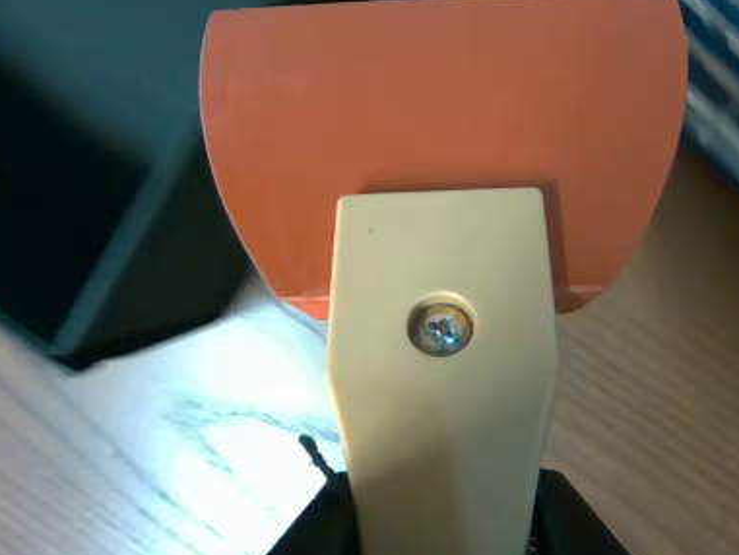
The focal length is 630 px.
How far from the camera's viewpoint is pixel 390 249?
0.081 m

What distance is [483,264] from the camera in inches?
3.11

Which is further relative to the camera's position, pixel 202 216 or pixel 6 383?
pixel 6 383

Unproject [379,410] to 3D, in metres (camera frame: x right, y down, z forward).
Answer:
(0.001, 0.016, 0.078)

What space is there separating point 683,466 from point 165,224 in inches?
7.23

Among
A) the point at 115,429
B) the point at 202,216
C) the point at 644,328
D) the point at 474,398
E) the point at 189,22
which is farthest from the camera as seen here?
the point at 115,429

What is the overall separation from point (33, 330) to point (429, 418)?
0.127 m

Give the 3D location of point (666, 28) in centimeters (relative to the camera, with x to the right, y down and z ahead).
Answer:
(4.0, -3.4, 8.1)

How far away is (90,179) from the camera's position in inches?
9.63

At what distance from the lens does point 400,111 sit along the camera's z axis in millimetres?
85

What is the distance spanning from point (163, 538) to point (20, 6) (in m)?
0.205

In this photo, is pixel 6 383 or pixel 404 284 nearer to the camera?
pixel 404 284

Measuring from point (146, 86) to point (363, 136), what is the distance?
0.177 meters

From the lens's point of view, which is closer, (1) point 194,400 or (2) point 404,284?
(2) point 404,284

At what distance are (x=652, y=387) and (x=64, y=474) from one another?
22.6cm

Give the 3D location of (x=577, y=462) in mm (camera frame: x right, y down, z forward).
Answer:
(74, 66, 215)

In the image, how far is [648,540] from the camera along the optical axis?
212mm

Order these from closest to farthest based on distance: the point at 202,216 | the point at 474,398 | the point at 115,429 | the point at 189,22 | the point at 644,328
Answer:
the point at 474,398, the point at 202,216, the point at 644,328, the point at 189,22, the point at 115,429

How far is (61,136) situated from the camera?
245 millimetres

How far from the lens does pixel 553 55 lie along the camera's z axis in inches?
3.25

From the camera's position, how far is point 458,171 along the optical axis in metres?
0.084

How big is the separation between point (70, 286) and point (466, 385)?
0.506 ft

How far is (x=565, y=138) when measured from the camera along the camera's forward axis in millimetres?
82
